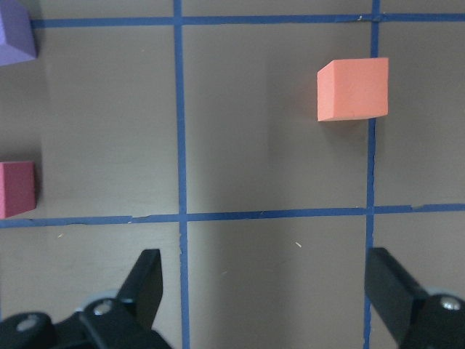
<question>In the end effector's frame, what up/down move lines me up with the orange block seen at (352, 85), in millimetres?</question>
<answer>The gripper should go 88 millimetres up.</answer>
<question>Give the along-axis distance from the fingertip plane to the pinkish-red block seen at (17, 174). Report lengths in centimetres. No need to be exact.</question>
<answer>22 centimetres.</answer>
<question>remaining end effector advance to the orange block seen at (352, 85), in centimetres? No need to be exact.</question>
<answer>Estimated 23 centimetres.</answer>
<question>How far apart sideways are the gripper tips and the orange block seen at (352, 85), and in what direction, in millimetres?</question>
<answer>106 millimetres to the right, approximately.</answer>
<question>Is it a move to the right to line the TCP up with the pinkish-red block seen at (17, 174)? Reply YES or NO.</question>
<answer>NO</answer>
